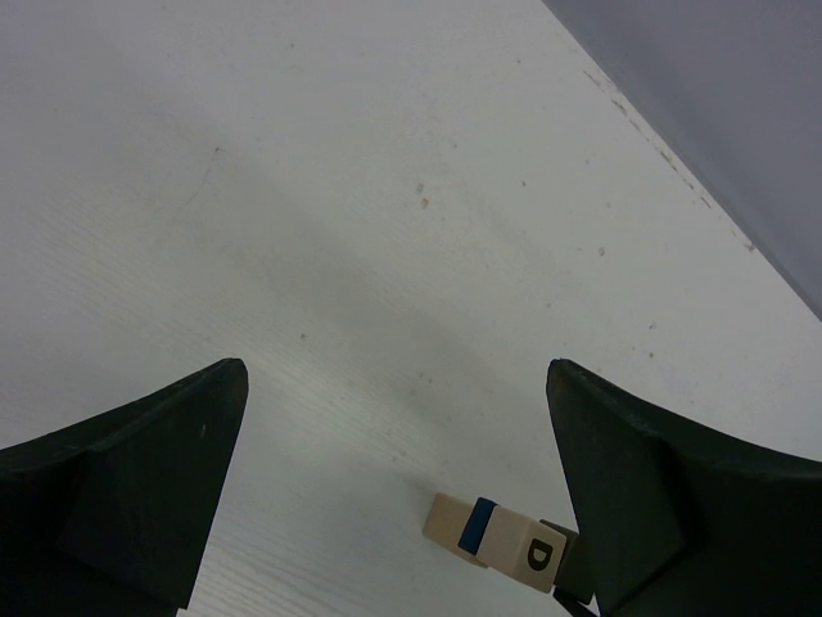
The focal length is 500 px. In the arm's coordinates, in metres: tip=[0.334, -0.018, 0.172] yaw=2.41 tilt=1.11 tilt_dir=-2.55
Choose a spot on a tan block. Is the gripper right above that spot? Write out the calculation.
Tan block: pixel (520, 546)
Going straight down, the gripper lands at: (268, 407)
Offset right in the image ≈ 0.123 m
Offset up in the image ≈ -0.075 m
Image right, in the arm's axes = (cos(yaw), sin(yaw)) = (cos(2.41), sin(2.41)) = (-0.744, 0.668)
Image up, in the arm's axes = (-sin(yaw), cos(yaw)) = (-0.668, -0.744)
Move = offset right * image right + offset up * image up = 0.123 * (-0.744, 0.668) + (-0.075) * (-0.668, -0.744) = (-0.041, 0.138) m
New position = tip + move = (0.334, -0.018) + (-0.041, 0.138) = (0.293, 0.120) m
Distance to move = sqrt((-0.041)^2 + 0.138^2) = 0.144 m
Lined up (within 0.02 m)? 0.144 >= 0.02, so no
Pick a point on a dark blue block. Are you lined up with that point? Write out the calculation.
Dark blue block: pixel (480, 514)
Going straight down, the gripper lands at: (268, 407)
Offset right in the image ≈ 0.120 m
Offset up in the image ≈ -0.064 m
Image right, in the arm's axes = (cos(yaw), sin(yaw)) = (cos(2.41), sin(2.41)) = (-0.744, 0.668)
Image up, in the arm's axes = (-sin(yaw), cos(yaw)) = (-0.668, -0.744)
Move = offset right * image right + offset up * image up = 0.120 * (-0.744, 0.668) + (-0.064) * (-0.668, -0.744) = (-0.047, 0.128) m
New position = tip + move = (0.334, -0.018) + (-0.047, 0.128) = (0.287, 0.110) m
Distance to move = sqrt((-0.047)^2 + 0.128^2) = 0.136 m
Lined up (within 0.02 m)? 0.136 >= 0.02, so no
